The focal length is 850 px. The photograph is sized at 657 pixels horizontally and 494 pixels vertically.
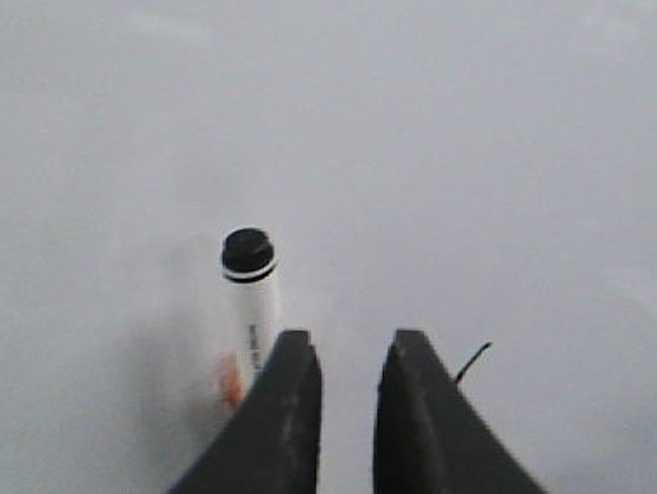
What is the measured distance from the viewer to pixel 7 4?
19.5 cm

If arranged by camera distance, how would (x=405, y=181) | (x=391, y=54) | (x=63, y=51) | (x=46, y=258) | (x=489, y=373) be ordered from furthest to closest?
(x=489, y=373), (x=405, y=181), (x=391, y=54), (x=46, y=258), (x=63, y=51)

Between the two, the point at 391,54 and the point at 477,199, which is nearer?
the point at 391,54

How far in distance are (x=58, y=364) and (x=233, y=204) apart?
0.066m

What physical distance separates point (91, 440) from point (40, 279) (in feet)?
0.204

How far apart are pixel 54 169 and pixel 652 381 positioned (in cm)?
33.1

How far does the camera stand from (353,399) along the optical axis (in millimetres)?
328

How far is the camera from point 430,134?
279 millimetres

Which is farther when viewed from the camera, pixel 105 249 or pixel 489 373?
pixel 489 373

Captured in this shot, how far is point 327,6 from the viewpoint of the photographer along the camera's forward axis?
0.235 meters

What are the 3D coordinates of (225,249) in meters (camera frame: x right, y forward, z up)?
(-0.029, 0.245, -0.001)

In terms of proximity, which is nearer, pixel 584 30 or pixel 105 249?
pixel 105 249

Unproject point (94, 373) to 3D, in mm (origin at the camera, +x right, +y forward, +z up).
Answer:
(-68, 260, -36)

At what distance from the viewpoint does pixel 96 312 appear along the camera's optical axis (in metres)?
0.250

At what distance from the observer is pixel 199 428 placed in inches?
11.56

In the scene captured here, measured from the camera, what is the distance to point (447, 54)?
265mm

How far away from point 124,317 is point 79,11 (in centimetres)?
9.2

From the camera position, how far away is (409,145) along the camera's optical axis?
277 mm

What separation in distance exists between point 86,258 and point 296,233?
2.57 inches

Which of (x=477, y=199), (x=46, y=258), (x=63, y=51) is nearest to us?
(x=63, y=51)

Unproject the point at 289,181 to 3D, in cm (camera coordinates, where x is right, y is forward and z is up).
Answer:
(-1.2, 26.0, 2.0)

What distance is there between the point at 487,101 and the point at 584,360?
0.163 meters

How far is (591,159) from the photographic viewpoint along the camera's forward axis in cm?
32.6
